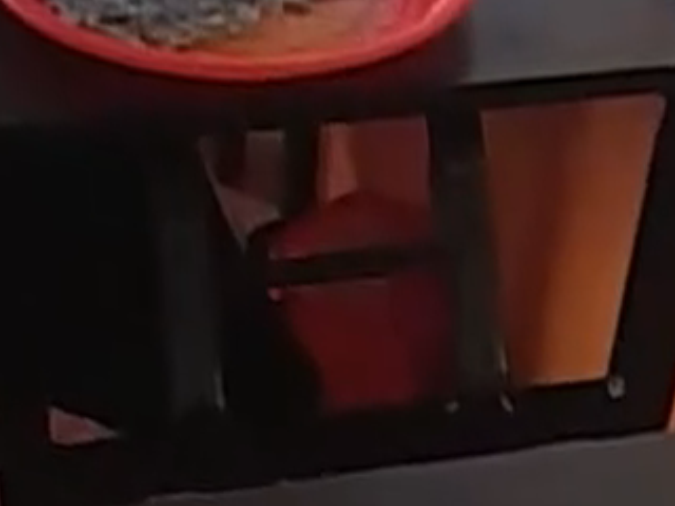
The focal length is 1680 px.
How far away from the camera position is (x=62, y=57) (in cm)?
81.7

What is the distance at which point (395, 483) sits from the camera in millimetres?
577

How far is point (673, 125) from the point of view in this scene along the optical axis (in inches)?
33.71

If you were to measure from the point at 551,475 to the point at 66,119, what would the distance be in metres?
0.38

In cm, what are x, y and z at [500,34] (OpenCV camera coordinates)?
(8.3, -11.0, 87.0)

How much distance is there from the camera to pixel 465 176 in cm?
97.0

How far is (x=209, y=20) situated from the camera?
80.8 centimetres

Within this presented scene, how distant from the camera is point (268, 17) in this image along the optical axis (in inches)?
32.57

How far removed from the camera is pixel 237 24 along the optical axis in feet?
2.68

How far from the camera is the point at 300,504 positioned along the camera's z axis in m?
0.58

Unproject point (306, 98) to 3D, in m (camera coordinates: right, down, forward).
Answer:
(-0.014, -0.072, 0.797)

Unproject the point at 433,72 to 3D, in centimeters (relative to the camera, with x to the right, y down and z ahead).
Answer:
(4.5, -8.4, 80.1)

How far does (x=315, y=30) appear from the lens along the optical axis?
2.720 feet

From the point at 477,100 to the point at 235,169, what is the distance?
1.31 m
